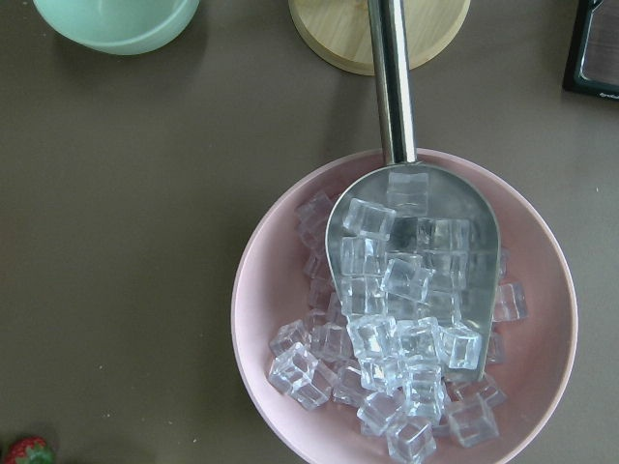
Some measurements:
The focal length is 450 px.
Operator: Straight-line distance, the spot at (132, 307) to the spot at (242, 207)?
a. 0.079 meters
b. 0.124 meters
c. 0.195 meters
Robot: b
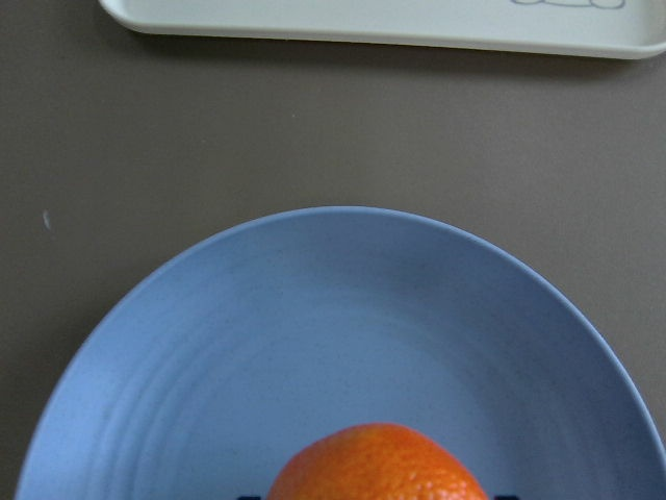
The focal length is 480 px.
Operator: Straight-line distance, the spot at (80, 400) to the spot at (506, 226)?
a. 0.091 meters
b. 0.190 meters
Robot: b
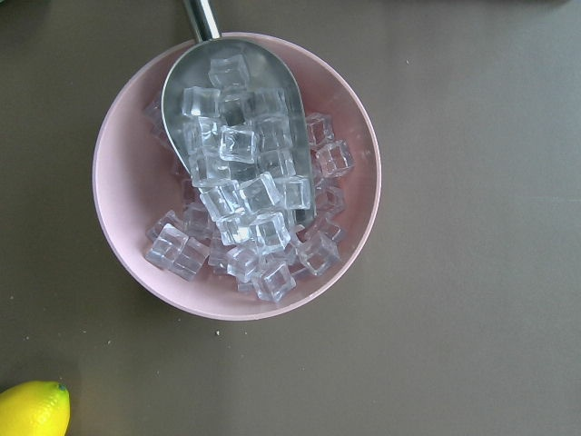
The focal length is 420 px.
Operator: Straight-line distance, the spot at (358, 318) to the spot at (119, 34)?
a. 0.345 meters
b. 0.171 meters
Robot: a
